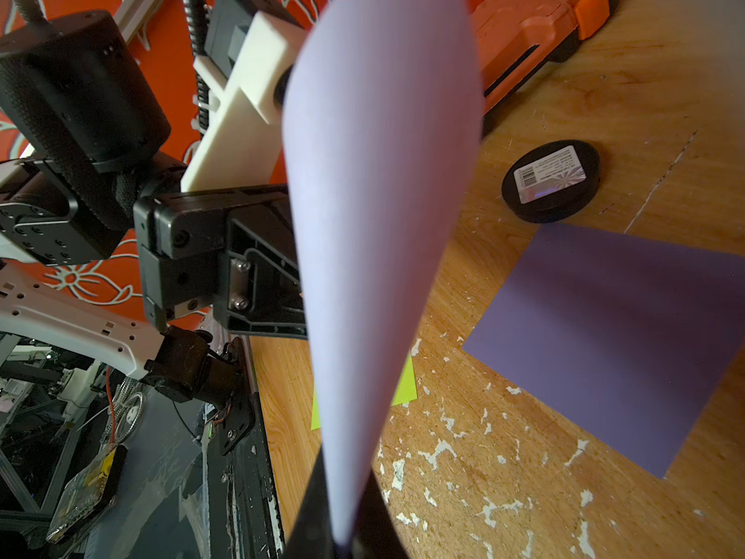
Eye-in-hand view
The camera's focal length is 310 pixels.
1. How far must the fingertips go to be at the purple paper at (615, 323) in m? Reply in plain English.
It measures 0.249 m.
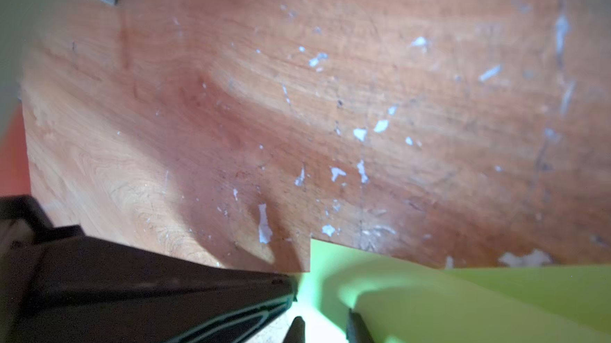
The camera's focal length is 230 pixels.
2. How far must the fingertips go to be at the green paper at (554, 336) in m? Reply in plain English.
It measures 0.072 m.
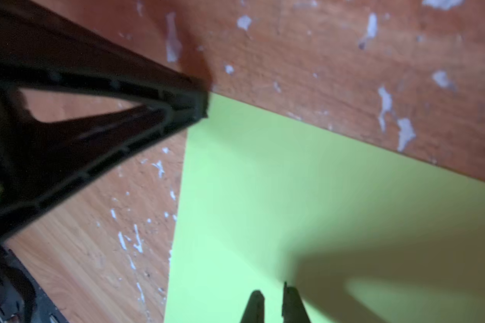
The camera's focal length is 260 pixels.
3. How far must the fingertips go to be at the green paper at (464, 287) in m? Reply in plain English.
It measures 0.061 m.
